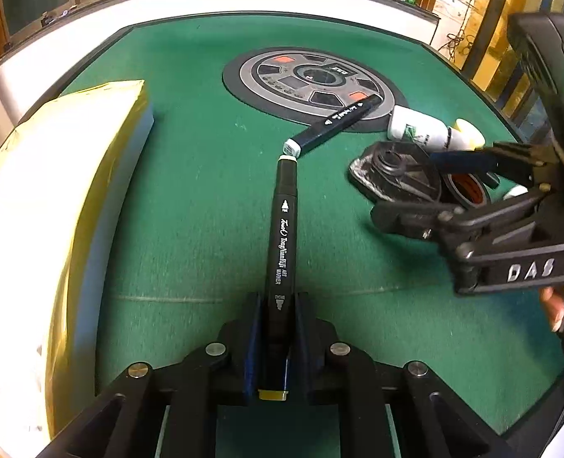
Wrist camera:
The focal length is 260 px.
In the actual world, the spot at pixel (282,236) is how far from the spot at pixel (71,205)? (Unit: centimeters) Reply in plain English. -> Between the spot at pixel (282,236) and the spot at pixel (71,205), the distance is 10.6 centimeters.
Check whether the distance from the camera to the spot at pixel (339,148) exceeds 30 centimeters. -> No.
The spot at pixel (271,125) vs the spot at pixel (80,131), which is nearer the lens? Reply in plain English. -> From the camera's viewpoint, the closer of the spot at pixel (271,125) and the spot at pixel (80,131) is the spot at pixel (80,131).
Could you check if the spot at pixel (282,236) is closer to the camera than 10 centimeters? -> No.
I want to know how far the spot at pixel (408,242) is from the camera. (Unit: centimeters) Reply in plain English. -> Seen from the camera, the spot at pixel (408,242) lies at a depth of 14.7 centimeters.
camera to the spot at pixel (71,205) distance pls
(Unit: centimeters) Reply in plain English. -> Along the camera's viewing axis, the spot at pixel (71,205) is 8.7 centimeters out.
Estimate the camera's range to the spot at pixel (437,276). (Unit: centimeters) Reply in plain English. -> The estimated depth of the spot at pixel (437,276) from the camera is 13.7 centimeters.
